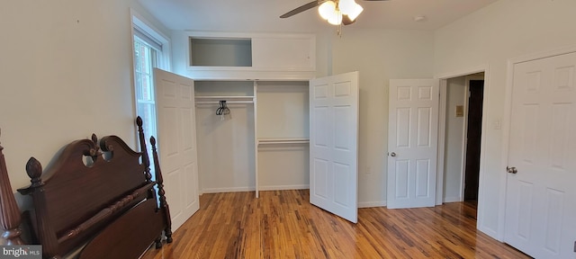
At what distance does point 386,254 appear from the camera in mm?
2348

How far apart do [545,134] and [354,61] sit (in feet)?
7.30

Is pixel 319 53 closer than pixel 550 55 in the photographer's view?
No

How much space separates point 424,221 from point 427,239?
476 mm

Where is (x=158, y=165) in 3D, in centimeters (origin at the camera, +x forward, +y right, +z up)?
(253, -148, -41)

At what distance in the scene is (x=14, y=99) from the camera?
1227 mm

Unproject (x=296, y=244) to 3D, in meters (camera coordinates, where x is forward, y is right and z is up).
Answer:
(2.54, 0.10, -1.31)

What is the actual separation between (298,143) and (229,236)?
79.9 inches

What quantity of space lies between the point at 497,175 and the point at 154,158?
13.0 ft

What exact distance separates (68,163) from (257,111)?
2850mm

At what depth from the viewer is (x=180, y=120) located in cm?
296

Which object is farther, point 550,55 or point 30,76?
point 550,55

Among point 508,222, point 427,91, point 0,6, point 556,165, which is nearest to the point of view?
point 0,6

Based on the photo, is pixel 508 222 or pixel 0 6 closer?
pixel 0 6

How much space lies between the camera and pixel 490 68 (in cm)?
265

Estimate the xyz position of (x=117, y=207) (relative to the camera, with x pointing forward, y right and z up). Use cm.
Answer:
(172, -132, -60)

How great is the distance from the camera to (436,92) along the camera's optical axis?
3330mm

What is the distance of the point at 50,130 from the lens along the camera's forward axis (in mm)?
1455

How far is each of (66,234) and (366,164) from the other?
11.0 feet

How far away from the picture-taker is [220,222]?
306cm

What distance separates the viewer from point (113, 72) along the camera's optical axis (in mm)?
2057

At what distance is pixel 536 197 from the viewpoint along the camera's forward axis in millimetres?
2219

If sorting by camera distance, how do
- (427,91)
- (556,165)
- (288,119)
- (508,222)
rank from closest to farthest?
(556,165)
(508,222)
(427,91)
(288,119)
